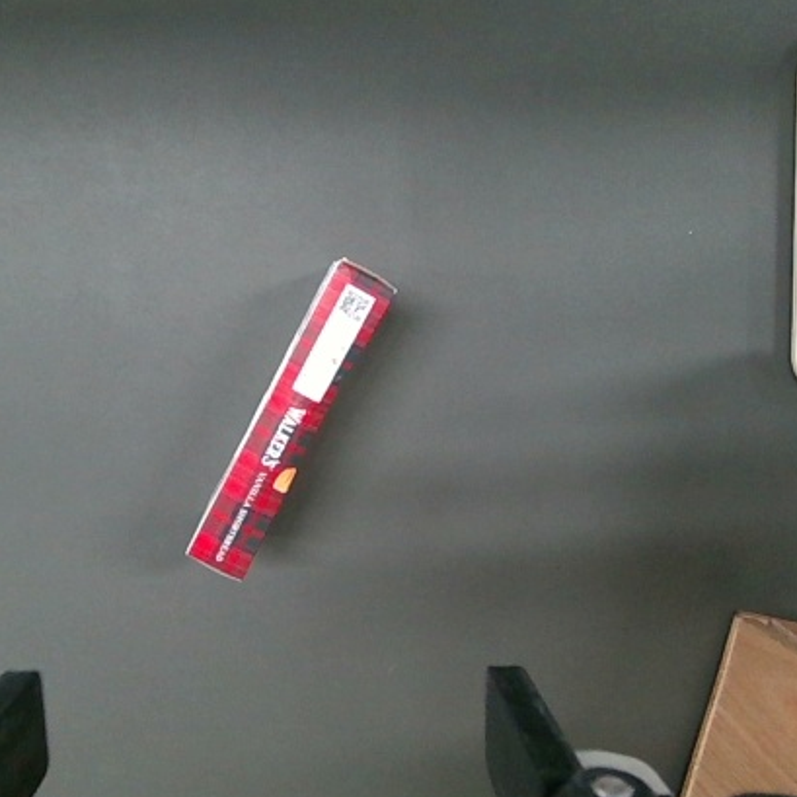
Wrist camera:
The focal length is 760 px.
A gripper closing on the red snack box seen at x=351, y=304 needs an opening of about 39 mm.
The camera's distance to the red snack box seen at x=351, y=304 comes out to 457 mm.
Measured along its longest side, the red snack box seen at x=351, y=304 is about 213 mm.
